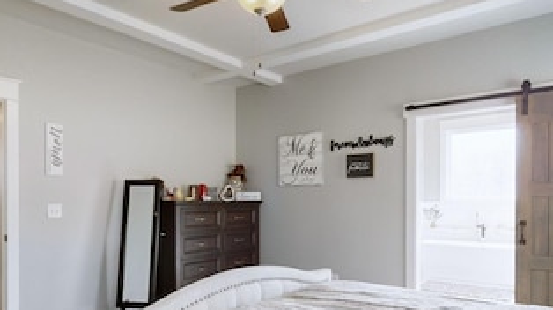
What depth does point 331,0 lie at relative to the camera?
136 inches

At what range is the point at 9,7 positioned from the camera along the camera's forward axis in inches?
136

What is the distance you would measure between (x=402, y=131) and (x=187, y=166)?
88.4 inches

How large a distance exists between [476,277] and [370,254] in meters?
1.90

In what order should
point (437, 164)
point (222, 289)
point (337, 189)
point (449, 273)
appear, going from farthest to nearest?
point (437, 164)
point (449, 273)
point (337, 189)
point (222, 289)

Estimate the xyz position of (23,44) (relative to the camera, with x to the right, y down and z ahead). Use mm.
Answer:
(-2045, -871, 3684)

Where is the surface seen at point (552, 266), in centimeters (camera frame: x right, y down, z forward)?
(208, 87, 357)

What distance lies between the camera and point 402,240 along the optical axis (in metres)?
4.28

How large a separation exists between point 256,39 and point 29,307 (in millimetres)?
2985

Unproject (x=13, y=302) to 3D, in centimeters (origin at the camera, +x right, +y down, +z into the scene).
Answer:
(-209, 117, 340)

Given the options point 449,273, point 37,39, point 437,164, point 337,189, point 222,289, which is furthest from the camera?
point 437,164

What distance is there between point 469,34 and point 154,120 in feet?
9.83

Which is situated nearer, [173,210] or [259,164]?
[173,210]

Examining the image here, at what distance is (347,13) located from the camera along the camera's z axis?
3.69 metres

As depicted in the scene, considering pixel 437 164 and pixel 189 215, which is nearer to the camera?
pixel 189 215

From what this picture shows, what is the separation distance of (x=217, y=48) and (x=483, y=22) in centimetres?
224

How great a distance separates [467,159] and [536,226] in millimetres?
3100

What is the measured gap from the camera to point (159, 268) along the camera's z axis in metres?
4.25

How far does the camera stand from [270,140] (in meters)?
5.30

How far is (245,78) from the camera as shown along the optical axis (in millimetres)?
5323

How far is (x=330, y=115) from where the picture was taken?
192 inches

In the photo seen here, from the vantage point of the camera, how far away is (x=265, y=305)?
2.23m

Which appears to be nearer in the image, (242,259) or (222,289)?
(222,289)
